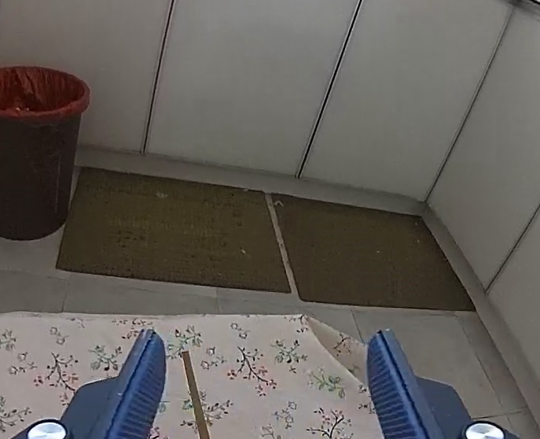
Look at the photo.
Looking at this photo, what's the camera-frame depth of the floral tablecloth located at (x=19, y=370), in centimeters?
About 41.1 cm
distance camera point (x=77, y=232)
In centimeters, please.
About 96.9 cm
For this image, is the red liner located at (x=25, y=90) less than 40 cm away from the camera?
No
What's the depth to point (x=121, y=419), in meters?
About 0.083 m
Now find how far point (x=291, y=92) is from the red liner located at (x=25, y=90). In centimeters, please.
About 59.4 cm
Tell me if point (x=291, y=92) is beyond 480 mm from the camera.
Yes
